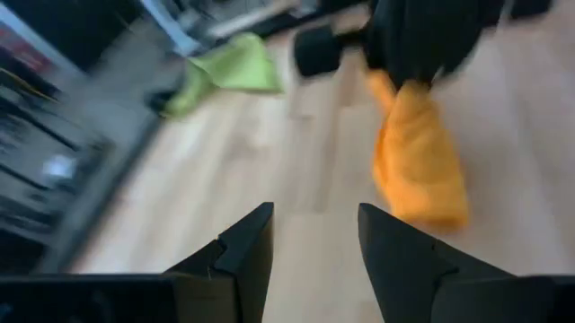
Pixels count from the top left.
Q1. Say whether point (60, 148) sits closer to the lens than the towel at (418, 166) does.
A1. No.

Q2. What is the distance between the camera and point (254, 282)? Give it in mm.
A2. 75 mm.

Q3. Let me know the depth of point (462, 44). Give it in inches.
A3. 6.4 in.

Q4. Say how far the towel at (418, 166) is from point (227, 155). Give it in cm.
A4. 28.4 cm.

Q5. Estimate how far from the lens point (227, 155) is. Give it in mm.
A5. 435 mm.

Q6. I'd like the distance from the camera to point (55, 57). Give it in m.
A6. 3.943 m.

